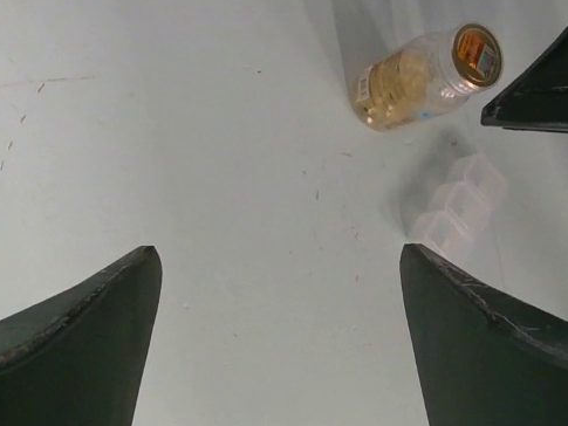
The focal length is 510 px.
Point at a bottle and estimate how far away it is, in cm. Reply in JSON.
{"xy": [416, 87], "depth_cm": 29.9}
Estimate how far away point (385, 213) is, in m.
0.36
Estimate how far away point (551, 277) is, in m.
0.43
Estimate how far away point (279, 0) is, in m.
0.34
